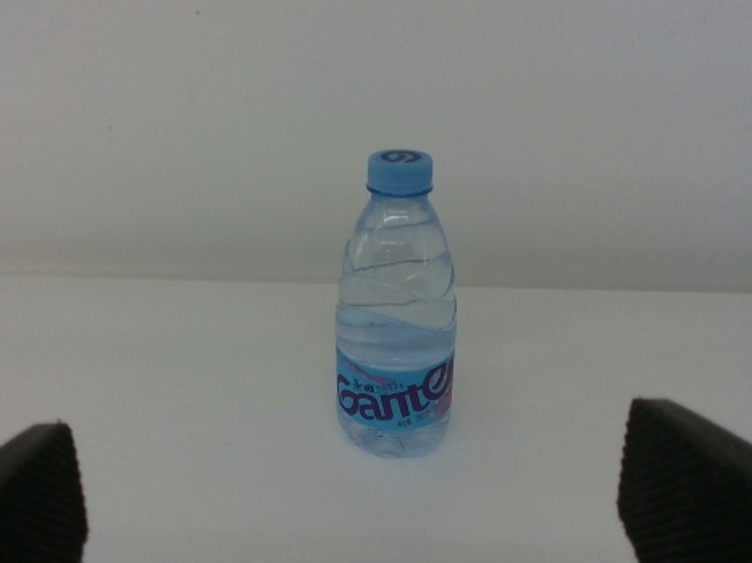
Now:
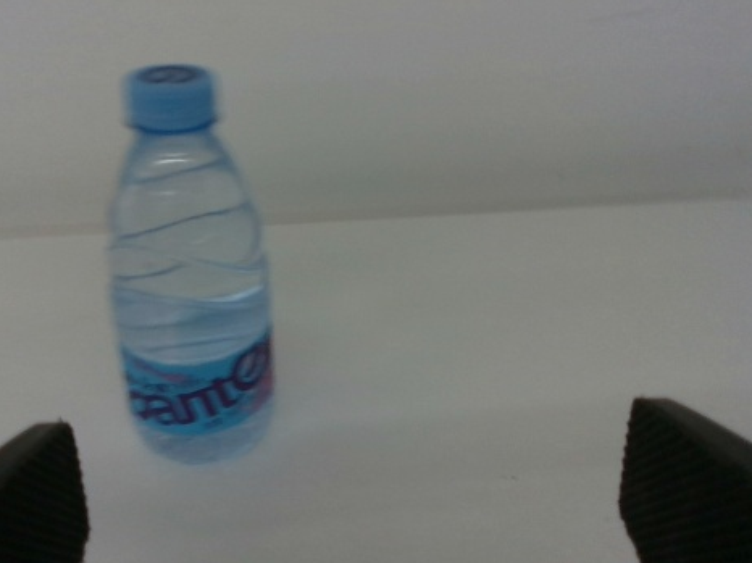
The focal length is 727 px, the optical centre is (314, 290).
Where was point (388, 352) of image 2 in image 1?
[546, 393]
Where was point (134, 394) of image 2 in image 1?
[345, 393]
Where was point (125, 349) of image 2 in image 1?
[342, 356]
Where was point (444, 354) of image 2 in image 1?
[597, 399]
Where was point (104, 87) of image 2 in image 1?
[313, 165]
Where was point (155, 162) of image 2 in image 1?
[383, 217]
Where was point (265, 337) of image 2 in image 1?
[450, 360]
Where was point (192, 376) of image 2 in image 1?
[394, 381]
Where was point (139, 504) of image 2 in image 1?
[341, 482]
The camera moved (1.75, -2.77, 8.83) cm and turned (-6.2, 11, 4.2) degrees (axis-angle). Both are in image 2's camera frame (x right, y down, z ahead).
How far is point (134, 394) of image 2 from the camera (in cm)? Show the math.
Match in image 1: (345, 393)
Lens distortion: small
Corrected for the turn = (345, 393) rotated by (6.2, -11, -4.2) degrees = (210, 317)
Disparity in y = 317 − 394 = -77 px
Pixels from centre = 317 − 290 = 27 px
Depth = (focal length × move down − pixels from centre × move ahead) ÷ disparity = (727 × (-2.77) − 27 × 8.83) ÷ (-77) = (-2013.79 − 238.41) ÷ (-77) = -2252.2 ÷ (-77) = 29.2 cm
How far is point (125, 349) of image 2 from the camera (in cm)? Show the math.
Match in image 1: (342, 356)
Lens distortion: small
Corrected for the turn = (342, 356) rotated by (6.2, -11, -4.2) degrees = (204, 280)
Disparity in x = 204 − 125 = 79 px
Pixels from centre = 204 − 314 = -110 px
Depth = (focal length × move right − pixels from centre × move ahead) ÷ disparity = (727 × 1.75 − (-110) × 8.83) ÷ 79 = (1272.25 − (-971.3)) ÷ 79 = 2243.55 ÷ 79 = 28.4 cm
